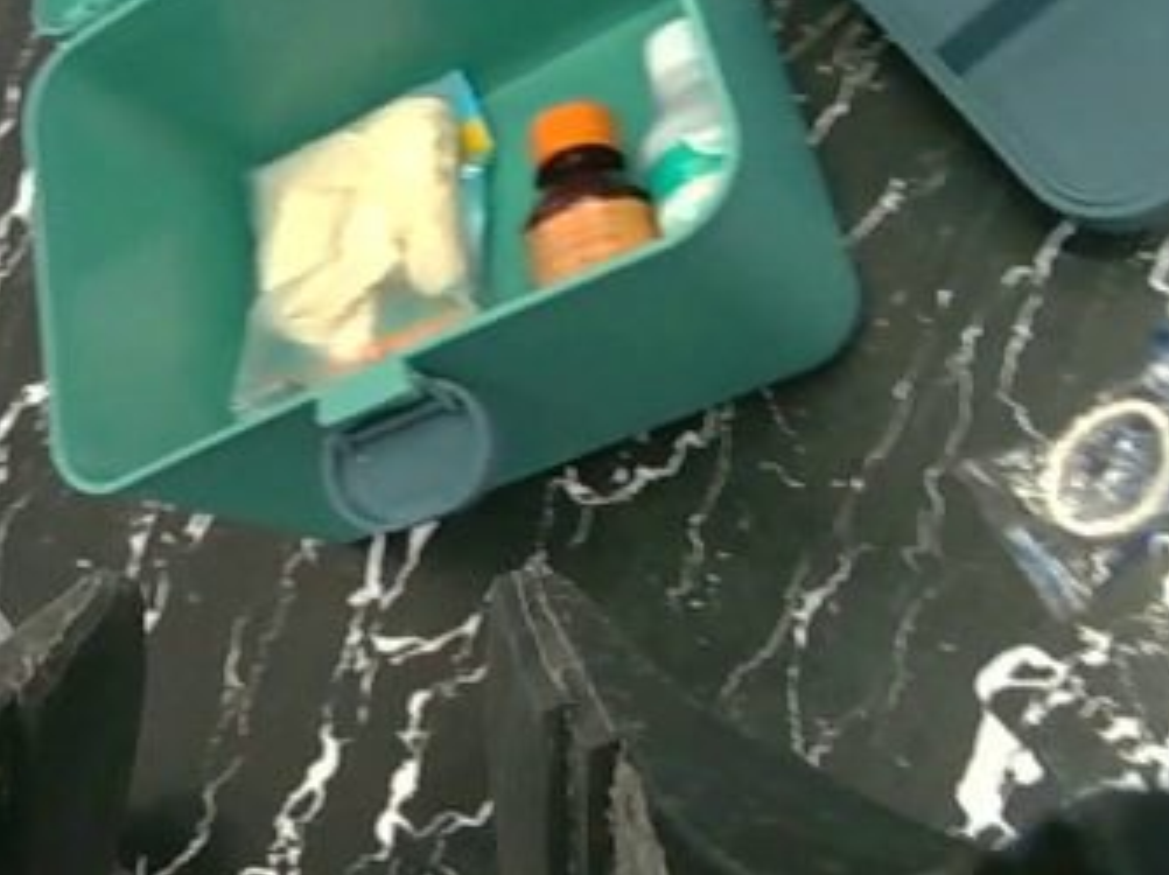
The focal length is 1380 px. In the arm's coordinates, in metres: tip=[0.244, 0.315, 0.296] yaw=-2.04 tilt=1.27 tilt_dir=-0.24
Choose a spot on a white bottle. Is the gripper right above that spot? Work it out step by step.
White bottle: at (684, 152)
Spot straight below the gripper: (947, 761)
Gap right in the image ≈ -0.039 m
Gap up in the image ≈ 0.171 m
Image right, in the arm's axes = (cos(yaw), sin(yaw)) = (cos(-2.04), sin(-2.04)) = (-0.452, -0.892)
Image up, in the arm's axes = (-sin(yaw), cos(yaw)) = (0.892, -0.452)
Move = gap right * image right + gap up * image up = -0.039 * (-0.452, -0.892) + 0.171 * (0.892, -0.452) = (0.170, -0.043) m
Target = tip + move = (0.244, 0.315) + (0.170, -0.043) = (0.414, 0.272) m
Distance to move = sqrt(0.170^2 + (-0.043)^2) = 0.175 m
Lined up (within 0.02 m)? 0.175 >= 0.02, so no
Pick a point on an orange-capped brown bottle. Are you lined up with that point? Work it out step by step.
Orange-capped brown bottle: at (589, 211)
Spot straight below the gripper: (947, 761)
Gap right in the image ≈ -0.071 m
Gap up in the image ≈ 0.162 m
Image right, in the arm's axes = (cos(yaw), sin(yaw)) = (cos(-2.04), sin(-2.04)) = (-0.452, -0.892)
Image up, in the arm's axes = (-sin(yaw), cos(yaw)) = (0.892, -0.452)
Move = gap right * image right + gap up * image up = -0.071 * (-0.452, -0.892) + 0.162 * (0.892, -0.452) = (0.177, -0.010) m
Target = tip + move = (0.244, 0.315) + (0.177, -0.010) = (0.421, 0.305) m
Distance to move = sqrt(0.177^2 + (-0.010)^2) = 0.177 m
Lined up (within 0.02 m)? 0.177 >= 0.02, so no
